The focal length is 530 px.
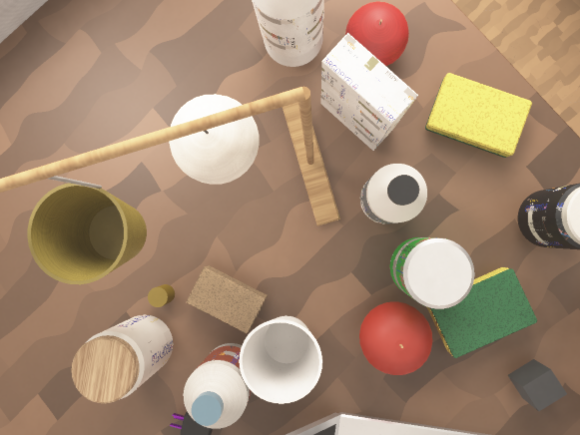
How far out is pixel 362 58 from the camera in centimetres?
49.9

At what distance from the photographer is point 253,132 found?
381 mm

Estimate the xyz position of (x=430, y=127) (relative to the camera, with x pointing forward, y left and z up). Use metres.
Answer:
(0.640, -0.171, 0.110)

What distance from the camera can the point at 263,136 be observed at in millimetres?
672

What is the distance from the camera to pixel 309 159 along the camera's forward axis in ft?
1.986

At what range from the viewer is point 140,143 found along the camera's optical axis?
1.095 feet

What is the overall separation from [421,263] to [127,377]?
32.5 centimetres

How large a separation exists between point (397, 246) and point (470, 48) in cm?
26.7

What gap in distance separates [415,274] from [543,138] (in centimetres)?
26.5

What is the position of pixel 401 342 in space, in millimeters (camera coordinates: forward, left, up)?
(580, -123, -138)

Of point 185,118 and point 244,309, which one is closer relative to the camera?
point 185,118

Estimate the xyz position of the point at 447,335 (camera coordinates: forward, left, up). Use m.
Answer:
(0.622, -0.187, -0.140)

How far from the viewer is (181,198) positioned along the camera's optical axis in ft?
2.217

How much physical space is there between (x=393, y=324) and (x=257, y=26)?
0.409 m

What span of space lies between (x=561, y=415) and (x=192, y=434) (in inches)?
17.78

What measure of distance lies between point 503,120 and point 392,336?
29.2cm

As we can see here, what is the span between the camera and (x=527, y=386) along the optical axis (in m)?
0.599

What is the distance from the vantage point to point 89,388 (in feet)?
1.764

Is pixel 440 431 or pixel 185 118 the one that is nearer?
pixel 185 118

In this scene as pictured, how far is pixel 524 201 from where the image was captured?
2.109ft
